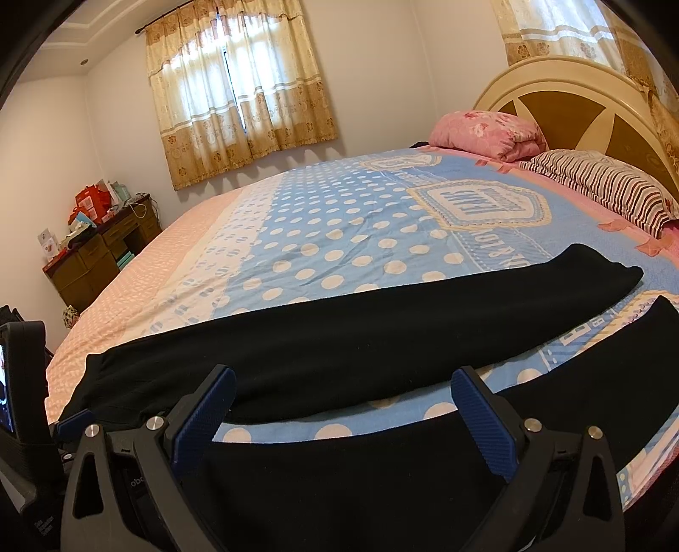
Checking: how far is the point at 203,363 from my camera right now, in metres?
about 0.250 metres
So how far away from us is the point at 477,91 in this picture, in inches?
about 45.1 inches
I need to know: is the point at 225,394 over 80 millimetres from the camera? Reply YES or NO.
YES
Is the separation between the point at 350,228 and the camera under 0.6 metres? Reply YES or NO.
YES
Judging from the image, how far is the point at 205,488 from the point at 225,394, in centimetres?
about 12.7 centimetres
